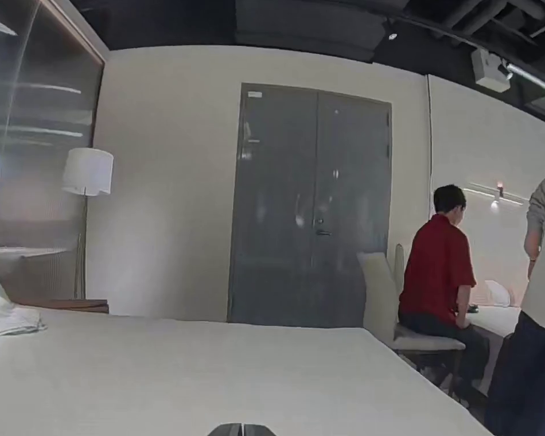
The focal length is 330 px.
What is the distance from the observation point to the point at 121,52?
2.84 meters

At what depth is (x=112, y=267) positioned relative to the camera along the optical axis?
8.666ft

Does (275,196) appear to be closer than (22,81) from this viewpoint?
No

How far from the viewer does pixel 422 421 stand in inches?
20.90

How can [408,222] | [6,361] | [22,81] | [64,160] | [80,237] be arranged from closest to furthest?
[6,361], [22,81], [64,160], [80,237], [408,222]

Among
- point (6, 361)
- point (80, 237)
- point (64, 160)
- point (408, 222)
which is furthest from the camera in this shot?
point (408, 222)

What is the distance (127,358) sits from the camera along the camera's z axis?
757 mm

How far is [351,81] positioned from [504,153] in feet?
6.20

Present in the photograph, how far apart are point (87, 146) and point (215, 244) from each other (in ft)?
5.01

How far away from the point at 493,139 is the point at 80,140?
4.15m

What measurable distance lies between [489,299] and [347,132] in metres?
1.93

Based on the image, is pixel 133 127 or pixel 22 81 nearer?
pixel 22 81

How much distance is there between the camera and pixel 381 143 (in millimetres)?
2999

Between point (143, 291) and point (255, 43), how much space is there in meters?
2.54

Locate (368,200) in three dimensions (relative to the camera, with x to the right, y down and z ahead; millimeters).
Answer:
(878, -182, 2947)

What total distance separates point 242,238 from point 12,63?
2.24m

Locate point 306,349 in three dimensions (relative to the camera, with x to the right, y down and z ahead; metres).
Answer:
(0.115, 0.415, 0.978)

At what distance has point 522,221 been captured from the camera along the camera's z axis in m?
3.07

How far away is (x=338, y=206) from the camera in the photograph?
2.92 m

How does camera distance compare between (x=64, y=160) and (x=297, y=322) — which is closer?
(x=64, y=160)

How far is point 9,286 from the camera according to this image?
155.8 cm

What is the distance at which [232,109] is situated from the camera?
2.89m

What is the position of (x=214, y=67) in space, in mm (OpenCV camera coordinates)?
(-507, -1449, 2907)
